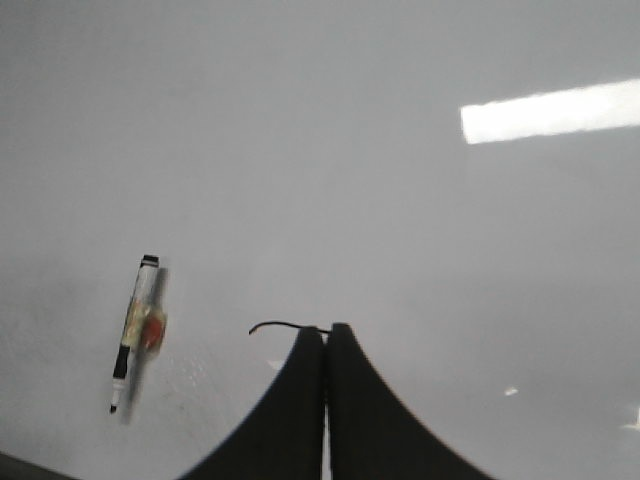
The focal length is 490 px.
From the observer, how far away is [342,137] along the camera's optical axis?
15.54 inches

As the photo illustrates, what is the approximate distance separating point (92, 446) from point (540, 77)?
476mm

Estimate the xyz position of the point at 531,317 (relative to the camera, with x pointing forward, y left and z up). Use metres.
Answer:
(0.305, -0.128, -0.054)

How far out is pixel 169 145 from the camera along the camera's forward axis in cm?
47.8

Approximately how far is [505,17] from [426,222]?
6.18 inches

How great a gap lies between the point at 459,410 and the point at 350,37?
0.299 m

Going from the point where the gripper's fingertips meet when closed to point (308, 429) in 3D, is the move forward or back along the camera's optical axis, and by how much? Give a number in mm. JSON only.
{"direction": "back", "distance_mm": 45}

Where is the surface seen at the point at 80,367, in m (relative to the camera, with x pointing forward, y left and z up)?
(0.470, 0.232, -0.131)

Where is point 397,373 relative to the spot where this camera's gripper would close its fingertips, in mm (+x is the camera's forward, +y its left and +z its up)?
(218, -49, -66)

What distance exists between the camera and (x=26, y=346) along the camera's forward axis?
510mm

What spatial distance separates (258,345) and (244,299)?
0.131ft

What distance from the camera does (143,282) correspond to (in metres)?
0.426

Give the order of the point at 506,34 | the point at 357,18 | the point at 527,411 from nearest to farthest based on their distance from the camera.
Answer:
the point at 527,411 < the point at 506,34 < the point at 357,18

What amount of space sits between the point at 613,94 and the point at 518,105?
0.183 feet

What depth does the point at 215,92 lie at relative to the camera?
1.530 ft

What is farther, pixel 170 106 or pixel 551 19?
pixel 170 106

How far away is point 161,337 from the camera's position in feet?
1.424

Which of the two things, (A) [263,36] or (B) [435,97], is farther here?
(A) [263,36]

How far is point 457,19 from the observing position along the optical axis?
37.0 centimetres

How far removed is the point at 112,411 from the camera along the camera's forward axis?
1.362 ft

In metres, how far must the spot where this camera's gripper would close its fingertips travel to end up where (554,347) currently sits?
0.229

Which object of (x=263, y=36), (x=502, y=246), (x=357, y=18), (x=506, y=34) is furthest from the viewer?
(x=263, y=36)

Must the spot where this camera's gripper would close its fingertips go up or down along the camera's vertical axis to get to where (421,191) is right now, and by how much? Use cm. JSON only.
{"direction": "up", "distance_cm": 5.9}

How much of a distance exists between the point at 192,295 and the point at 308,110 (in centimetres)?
18.9

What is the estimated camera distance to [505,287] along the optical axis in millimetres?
316

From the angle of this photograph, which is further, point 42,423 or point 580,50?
point 42,423

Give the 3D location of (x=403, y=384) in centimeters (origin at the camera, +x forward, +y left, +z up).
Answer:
(33.2, -5.4, -10.5)
